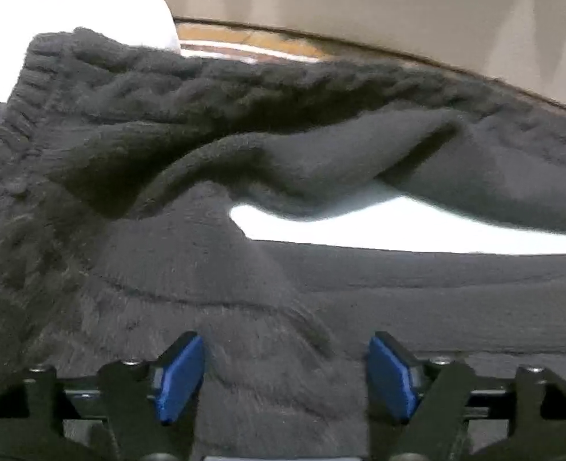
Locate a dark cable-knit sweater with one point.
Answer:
[104, 242]

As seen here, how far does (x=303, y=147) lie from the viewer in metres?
0.20

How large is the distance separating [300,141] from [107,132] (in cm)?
9.0

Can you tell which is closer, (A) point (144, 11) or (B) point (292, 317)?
(B) point (292, 317)

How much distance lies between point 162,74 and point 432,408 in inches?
6.23

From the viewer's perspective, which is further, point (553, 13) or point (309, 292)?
point (553, 13)

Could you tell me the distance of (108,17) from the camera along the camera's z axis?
0.794ft

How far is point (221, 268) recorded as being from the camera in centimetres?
16.8

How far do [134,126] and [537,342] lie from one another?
199 mm

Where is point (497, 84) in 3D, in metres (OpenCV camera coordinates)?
(0.204, -0.142, 0.355)

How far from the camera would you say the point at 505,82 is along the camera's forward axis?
35.1 cm

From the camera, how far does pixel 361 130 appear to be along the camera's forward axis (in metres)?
0.21

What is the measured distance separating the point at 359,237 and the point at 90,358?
0.451 feet

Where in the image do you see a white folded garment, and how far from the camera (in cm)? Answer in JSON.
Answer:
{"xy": [87, 12], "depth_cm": 23.5}

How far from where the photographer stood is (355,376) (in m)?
0.15

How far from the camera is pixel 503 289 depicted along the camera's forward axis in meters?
0.18

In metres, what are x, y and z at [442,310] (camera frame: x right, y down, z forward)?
(0.069, 0.034, 0.172)

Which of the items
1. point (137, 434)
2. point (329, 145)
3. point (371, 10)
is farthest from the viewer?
point (371, 10)

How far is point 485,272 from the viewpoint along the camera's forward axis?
18.5cm
